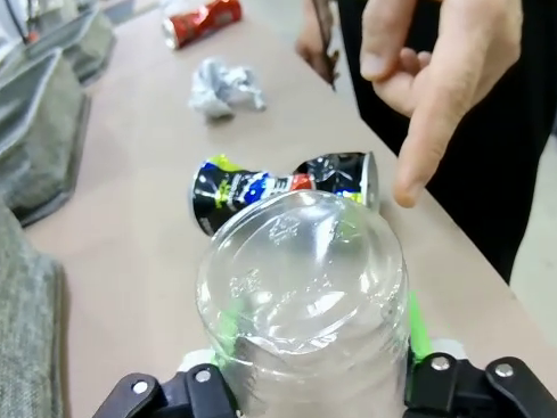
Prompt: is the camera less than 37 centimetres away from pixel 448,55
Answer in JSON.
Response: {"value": true}

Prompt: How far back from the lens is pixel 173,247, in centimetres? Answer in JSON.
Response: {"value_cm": 28.8}

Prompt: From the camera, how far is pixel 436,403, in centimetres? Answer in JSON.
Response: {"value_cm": 8.6}

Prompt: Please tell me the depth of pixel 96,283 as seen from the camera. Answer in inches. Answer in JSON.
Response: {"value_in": 11.2}

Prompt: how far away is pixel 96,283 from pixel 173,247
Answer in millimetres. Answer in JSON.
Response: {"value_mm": 66}

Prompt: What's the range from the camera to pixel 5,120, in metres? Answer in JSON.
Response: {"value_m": 0.545}

